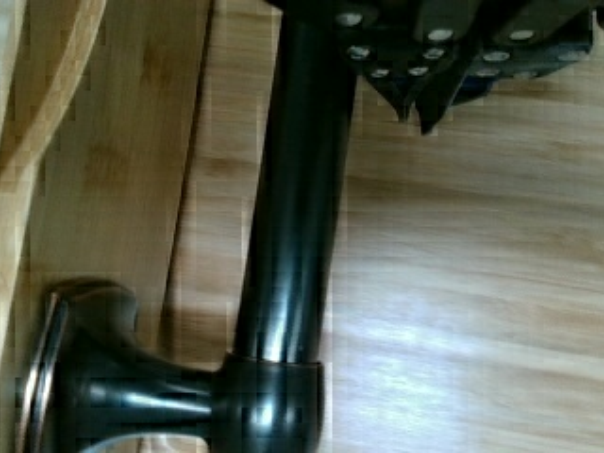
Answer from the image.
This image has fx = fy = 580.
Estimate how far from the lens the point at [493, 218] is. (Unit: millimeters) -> 211 mm
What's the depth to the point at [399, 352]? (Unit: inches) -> 8.3 in
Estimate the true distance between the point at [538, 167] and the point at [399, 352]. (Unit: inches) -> 3.3 in
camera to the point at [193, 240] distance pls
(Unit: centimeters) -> 22.0 cm
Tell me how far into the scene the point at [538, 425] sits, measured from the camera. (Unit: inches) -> 8.0 in
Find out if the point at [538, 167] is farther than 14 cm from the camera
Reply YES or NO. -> YES
